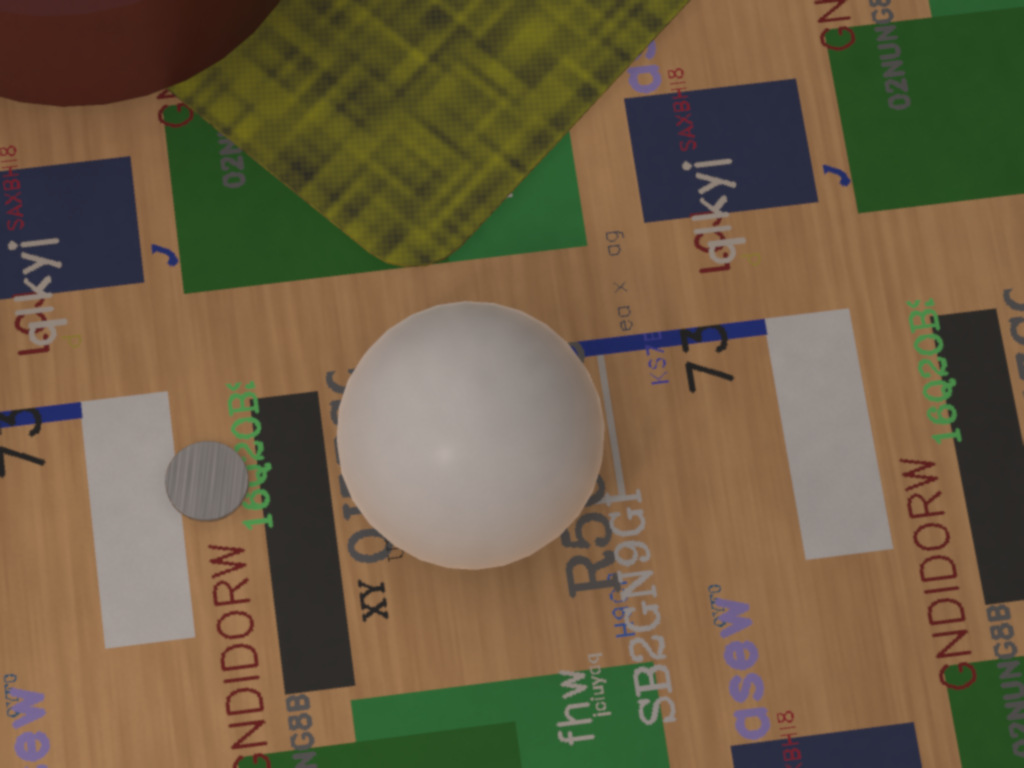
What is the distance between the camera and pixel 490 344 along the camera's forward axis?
733 mm

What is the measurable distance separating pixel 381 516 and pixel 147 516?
65 millimetres

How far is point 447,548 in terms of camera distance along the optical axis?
73.8 cm

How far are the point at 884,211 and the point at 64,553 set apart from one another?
20.5 cm

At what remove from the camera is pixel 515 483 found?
0.729 metres

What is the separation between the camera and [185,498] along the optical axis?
2.547ft

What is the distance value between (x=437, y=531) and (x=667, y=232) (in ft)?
0.357

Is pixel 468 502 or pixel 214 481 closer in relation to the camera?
pixel 468 502

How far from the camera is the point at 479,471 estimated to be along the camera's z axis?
72.6 centimetres

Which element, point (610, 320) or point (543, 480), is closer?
point (543, 480)

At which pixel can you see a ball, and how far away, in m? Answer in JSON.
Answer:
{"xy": [470, 435], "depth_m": 0.725}

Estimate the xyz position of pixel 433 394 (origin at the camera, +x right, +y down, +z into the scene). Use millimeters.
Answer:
(-16, 2, 728)

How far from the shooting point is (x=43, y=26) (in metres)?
0.769

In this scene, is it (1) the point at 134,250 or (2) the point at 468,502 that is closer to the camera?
(2) the point at 468,502

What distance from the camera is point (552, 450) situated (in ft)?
2.399

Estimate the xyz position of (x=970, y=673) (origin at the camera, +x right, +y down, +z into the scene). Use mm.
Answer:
(102, 64, 769)

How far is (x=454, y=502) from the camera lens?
0.729 m

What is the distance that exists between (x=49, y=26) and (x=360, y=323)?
0.097 m
